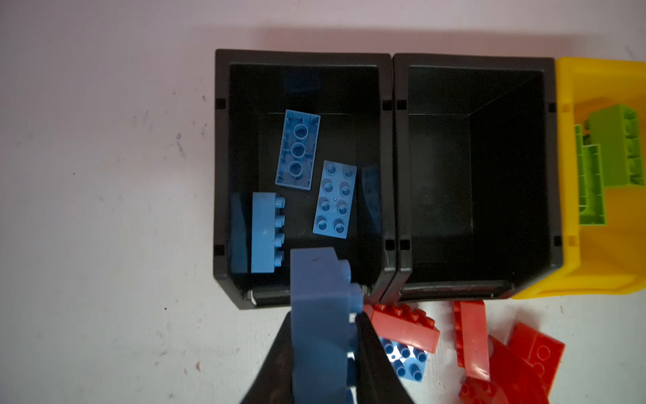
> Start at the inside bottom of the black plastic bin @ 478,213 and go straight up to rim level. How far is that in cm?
7.5cm
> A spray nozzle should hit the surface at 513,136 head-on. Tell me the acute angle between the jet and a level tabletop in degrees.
4°
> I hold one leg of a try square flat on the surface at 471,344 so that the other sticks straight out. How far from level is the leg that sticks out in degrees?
60°
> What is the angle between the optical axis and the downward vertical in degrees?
3°
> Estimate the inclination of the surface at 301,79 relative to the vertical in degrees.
0°
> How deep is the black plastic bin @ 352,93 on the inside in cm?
7.8cm
